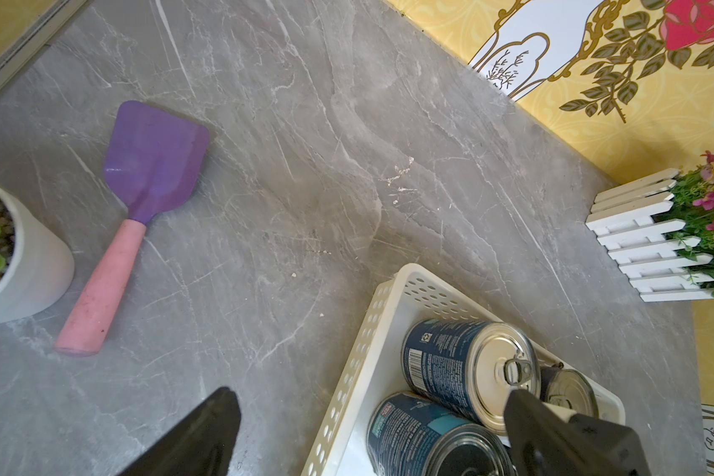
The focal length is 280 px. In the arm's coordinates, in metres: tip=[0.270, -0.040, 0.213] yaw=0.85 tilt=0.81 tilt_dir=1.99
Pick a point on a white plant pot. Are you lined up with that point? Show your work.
White plant pot: pixel (35, 281)
Going straight down, the gripper lands at: (284, 349)
Offset right in the picture: about -0.165 m
Offset up in the picture: about 0.049 m
Picture right, in the arm's axes = (cos(yaw), sin(yaw)) = (cos(0.85), sin(0.85)) = (0.660, 0.751)
Picture up, in the arm's axes = (-sin(yaw), cos(yaw)) = (-0.751, 0.660)
Move = offset right * picture right + offset up * picture up = -0.165 * (0.660, 0.751) + 0.049 * (-0.751, 0.660) = (-0.146, -0.092) m
New position = tip + move = (0.270, -0.040) + (-0.146, -0.092) = (0.124, -0.132) m
Length of the move = sqrt((-0.146)^2 + (-0.092)^2) = 0.173 m
Lined up (within 0.02 m)? 0.173 >= 0.02, so no
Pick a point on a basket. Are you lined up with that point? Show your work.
Basket: pixel (338, 445)
Going straight down, the gripper lands at: (284, 349)
Offset right in the picture: about 0.033 m
Offset up in the picture: about -0.059 m
Picture right, in the arm's axes = (cos(yaw), sin(yaw)) = (cos(0.85), sin(0.85)) = (0.660, 0.751)
Picture up, in the arm's axes = (-sin(yaw), cos(yaw)) = (-0.751, 0.660)
Move = offset right * picture right + offset up * picture up = 0.033 * (0.660, 0.751) + (-0.059) * (-0.751, 0.660) = (0.066, -0.014) m
New position = tip + move = (0.270, -0.040) + (0.066, -0.014) = (0.336, -0.054) m
Length of the move = sqrt(0.066^2 + (-0.014)^2) = 0.067 m
Lined up (within 0.02 m)? 0.067 >= 0.02, so no
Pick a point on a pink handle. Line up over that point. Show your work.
Pink handle: pixel (83, 333)
Going straight down, the gripper lands at: (284, 349)
Offset right in the picture: about -0.146 m
Offset up in the picture: about 0.018 m
Picture right, in the arm's axes = (cos(yaw), sin(yaw)) = (cos(0.85), sin(0.85)) = (0.660, 0.751)
Picture up, in the arm's axes = (-sin(yaw), cos(yaw)) = (-0.751, 0.660)
Move = offset right * picture right + offset up * picture up = -0.146 * (0.660, 0.751) + 0.018 * (-0.751, 0.660) = (-0.110, -0.098) m
New position = tip + move = (0.270, -0.040) + (-0.110, -0.098) = (0.160, -0.138) m
Length of the move = sqrt((-0.110)^2 + (-0.098)^2) = 0.147 m
Already lined up (within 0.02 m)? 0.147 >= 0.02, so no
